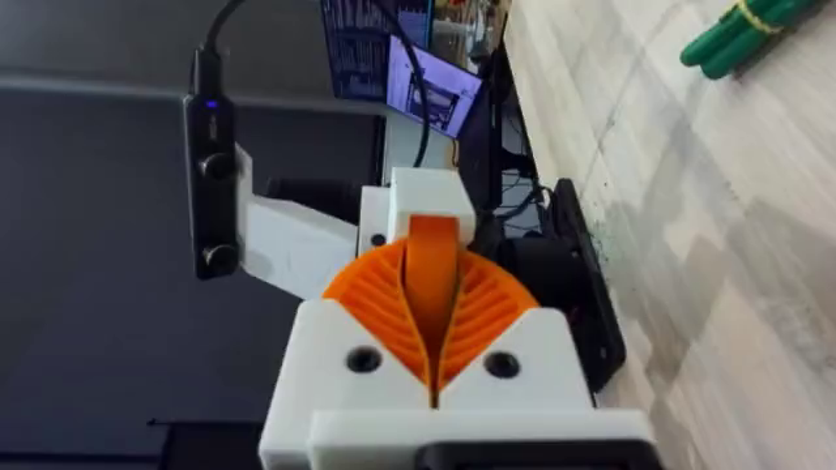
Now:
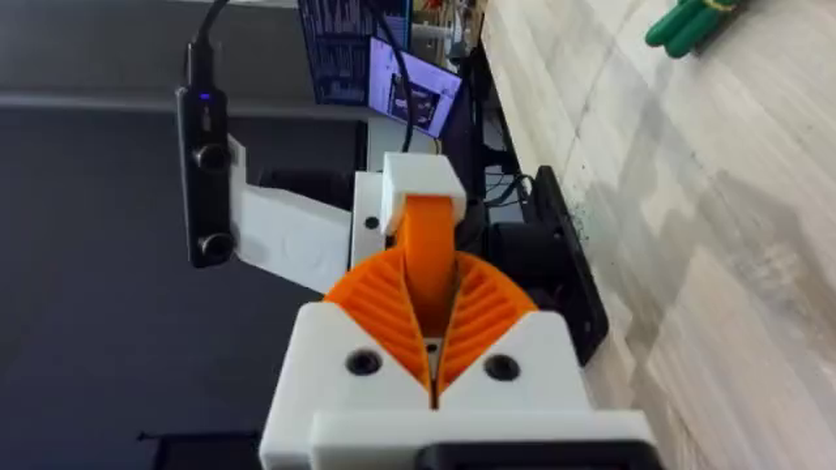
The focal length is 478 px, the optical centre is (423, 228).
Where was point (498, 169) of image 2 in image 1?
[515, 171]
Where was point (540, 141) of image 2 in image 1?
[560, 152]
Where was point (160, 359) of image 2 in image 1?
[173, 346]
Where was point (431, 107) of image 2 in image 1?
[450, 107]
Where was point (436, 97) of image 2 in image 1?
[456, 97]
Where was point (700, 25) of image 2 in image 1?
[743, 46]
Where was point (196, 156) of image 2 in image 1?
[201, 164]
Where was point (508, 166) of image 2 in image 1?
[527, 171]
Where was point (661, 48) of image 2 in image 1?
[697, 68]
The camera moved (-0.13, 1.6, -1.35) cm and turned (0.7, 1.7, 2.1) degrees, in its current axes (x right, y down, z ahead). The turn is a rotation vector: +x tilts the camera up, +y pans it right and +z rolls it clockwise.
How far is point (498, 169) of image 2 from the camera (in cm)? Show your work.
Match in image 1: (515, 171)
Lens distortion: small
Corrected for the turn = (515, 171) rotated by (-0.7, -1.7, -2.1) degrees = (498, 174)
Disparity in y = 174 - 169 = 5 px, too small to triangulate
Depth by eye ~ 104.1 cm
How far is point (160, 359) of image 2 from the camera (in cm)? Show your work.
Match in image 1: (173, 346)
Lens distortion: small
Corrected for the turn = (173, 346) rotated by (-0.7, -1.7, -2.1) degrees = (159, 364)
Disparity in y = 364 - 359 = 5 px, too small to triangulate
Depth by eye ~ 216.7 cm
